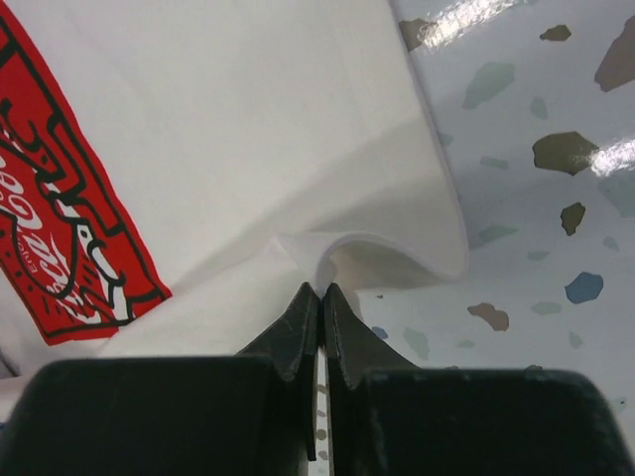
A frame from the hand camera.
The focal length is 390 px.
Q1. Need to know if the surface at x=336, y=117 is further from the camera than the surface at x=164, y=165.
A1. no

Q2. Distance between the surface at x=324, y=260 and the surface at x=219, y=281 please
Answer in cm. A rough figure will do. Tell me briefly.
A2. 6 cm or so.

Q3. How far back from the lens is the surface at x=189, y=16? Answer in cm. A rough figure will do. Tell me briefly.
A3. Its depth is about 19 cm.

